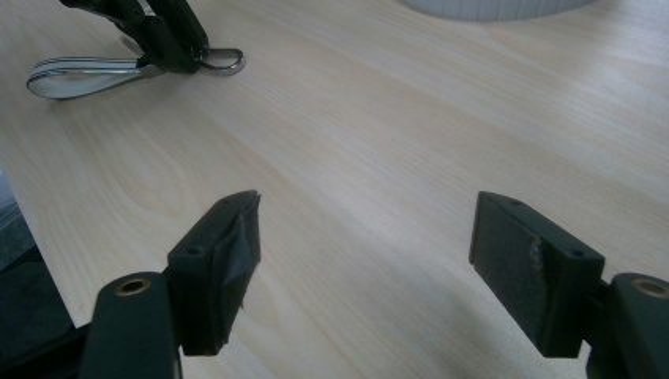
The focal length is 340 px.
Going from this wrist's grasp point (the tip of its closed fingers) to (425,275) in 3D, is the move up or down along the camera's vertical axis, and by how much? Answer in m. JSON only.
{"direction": "down", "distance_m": 0.027}

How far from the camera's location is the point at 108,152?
20.5cm

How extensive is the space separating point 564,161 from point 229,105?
17.7 cm

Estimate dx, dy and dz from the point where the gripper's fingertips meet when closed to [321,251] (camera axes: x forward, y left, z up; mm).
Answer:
(35, 14, -20)

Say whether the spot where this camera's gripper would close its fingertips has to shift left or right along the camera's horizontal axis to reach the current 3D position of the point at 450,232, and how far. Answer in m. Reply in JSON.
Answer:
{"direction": "right", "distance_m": 0.039}

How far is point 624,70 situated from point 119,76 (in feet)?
0.98

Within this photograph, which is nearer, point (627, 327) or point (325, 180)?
point (627, 327)

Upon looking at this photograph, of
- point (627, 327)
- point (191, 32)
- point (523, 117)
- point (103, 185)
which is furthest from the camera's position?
point (191, 32)

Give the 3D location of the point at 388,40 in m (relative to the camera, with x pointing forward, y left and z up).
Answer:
(0.208, -0.033, 0.090)

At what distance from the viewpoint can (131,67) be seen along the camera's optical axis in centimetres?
22.9

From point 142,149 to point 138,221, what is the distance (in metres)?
0.05

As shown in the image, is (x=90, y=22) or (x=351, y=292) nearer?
(x=351, y=292)

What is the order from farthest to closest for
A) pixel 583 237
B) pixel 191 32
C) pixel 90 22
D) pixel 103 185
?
pixel 90 22 → pixel 191 32 → pixel 103 185 → pixel 583 237

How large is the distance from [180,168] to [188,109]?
45 millimetres

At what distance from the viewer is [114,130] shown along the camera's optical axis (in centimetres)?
21.5

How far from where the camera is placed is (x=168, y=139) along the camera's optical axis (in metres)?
0.20

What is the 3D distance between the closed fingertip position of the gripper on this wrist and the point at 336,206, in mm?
45

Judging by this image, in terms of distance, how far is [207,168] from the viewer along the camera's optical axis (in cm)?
18.4

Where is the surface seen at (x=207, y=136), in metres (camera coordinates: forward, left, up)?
(0.196, 0.072, 0.030)

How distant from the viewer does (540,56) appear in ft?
0.59

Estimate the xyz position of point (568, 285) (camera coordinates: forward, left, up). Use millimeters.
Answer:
(66, -45, -19)

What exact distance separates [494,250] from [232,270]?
65mm

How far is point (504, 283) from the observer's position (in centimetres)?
8.5

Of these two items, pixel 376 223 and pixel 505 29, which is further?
pixel 505 29

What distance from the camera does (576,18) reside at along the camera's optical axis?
18.7 cm

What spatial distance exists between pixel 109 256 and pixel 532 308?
17.9cm

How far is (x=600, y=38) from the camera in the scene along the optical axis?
17.7 centimetres
